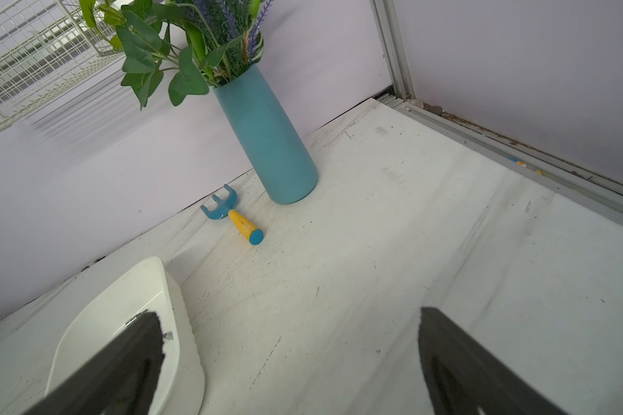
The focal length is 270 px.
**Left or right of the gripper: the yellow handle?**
left

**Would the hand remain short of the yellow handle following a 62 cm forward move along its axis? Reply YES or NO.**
NO

